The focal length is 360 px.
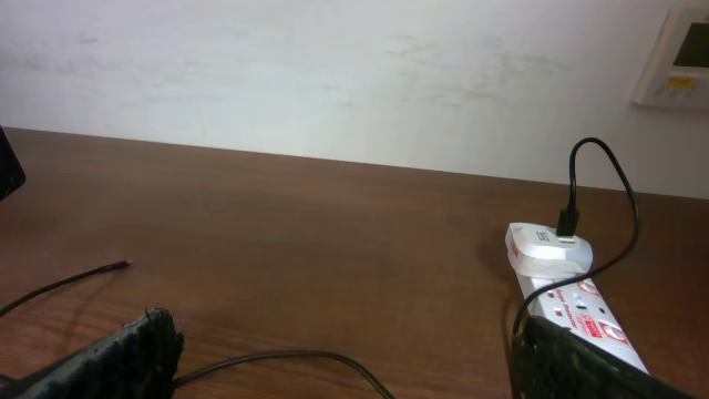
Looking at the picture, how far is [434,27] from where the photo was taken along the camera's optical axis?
522 mm

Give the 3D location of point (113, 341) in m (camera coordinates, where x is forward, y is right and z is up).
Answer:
(0.072, -0.048, -0.029)

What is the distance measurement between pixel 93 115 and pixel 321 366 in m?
0.676

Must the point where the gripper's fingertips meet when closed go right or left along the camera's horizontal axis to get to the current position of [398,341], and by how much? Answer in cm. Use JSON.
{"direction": "right", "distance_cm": 4.0}

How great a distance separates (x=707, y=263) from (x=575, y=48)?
32.0cm

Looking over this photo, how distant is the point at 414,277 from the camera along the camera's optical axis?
37.9 centimetres

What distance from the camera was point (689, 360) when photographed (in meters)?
0.300

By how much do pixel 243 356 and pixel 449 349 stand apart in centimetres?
16.8

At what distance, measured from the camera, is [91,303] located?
32.4 centimetres

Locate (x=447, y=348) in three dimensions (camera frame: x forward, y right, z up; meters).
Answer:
(0.301, 0.080, -0.126)

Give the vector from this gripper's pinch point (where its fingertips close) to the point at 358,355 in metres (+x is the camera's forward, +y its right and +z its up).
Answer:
(0.196, 0.006, -0.092)

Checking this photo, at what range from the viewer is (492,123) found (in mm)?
571

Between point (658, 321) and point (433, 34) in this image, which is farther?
point (433, 34)

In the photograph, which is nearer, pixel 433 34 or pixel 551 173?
pixel 433 34

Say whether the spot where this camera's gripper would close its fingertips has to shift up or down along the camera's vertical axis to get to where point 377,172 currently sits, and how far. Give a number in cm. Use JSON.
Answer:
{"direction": "up", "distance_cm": 7.8}

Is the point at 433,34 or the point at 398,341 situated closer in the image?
the point at 398,341

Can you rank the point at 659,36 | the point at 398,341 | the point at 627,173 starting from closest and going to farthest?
the point at 398,341, the point at 659,36, the point at 627,173

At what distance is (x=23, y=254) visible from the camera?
1.239 ft

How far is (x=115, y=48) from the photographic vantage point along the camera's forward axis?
0.609m

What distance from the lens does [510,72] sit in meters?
0.533

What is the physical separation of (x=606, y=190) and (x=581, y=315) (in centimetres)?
38.5

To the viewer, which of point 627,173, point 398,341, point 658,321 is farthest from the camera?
point 627,173

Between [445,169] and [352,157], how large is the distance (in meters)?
0.162

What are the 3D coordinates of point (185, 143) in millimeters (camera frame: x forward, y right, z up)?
(673, -311, 103)

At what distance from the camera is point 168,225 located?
44.0 centimetres

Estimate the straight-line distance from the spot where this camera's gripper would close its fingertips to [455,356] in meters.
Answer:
0.237

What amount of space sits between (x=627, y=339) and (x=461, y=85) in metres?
0.395
